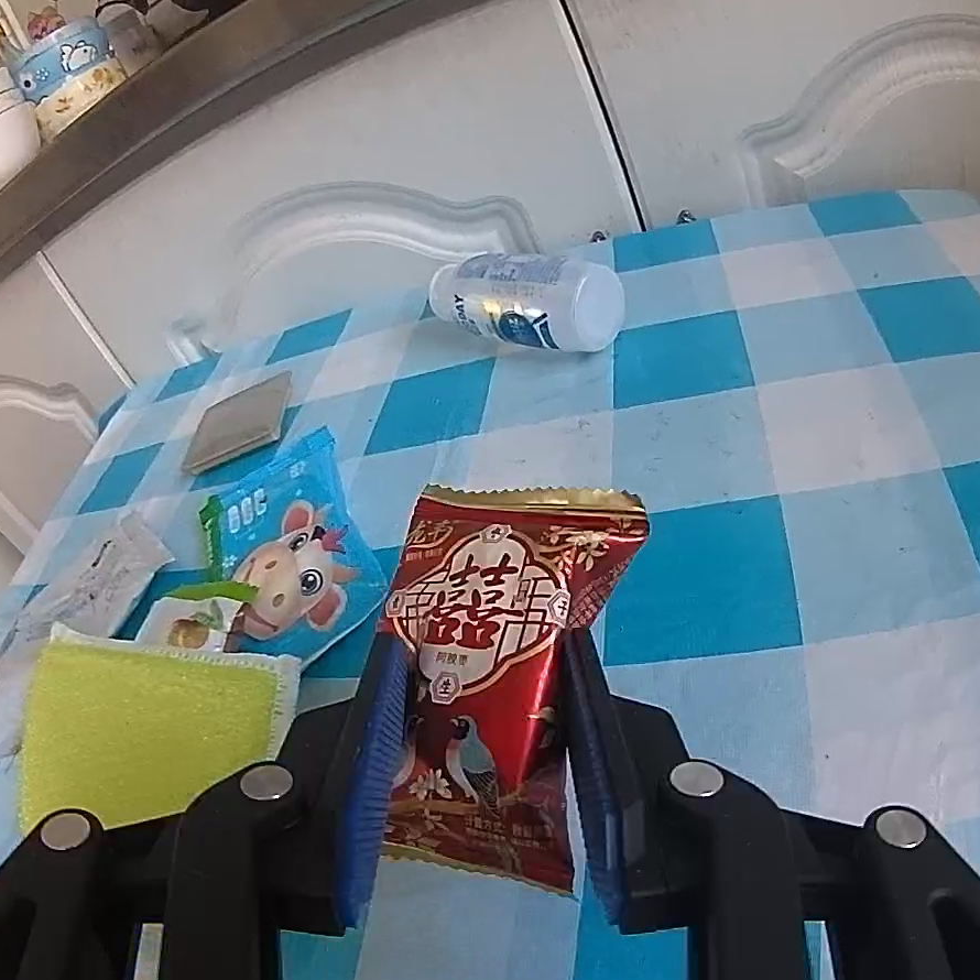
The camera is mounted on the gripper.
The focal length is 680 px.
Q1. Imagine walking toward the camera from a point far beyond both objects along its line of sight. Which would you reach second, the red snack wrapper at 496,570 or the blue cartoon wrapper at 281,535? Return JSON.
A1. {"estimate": "the red snack wrapper"}

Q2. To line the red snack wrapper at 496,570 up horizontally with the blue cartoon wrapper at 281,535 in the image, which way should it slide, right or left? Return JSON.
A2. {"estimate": "left"}

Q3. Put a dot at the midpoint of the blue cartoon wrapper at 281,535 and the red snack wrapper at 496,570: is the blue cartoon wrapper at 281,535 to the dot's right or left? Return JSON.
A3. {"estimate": "left"}

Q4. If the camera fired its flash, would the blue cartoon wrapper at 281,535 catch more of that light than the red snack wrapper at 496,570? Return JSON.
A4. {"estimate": "no"}

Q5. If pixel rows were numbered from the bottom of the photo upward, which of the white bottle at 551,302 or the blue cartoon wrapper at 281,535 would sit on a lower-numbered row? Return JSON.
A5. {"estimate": "the blue cartoon wrapper"}

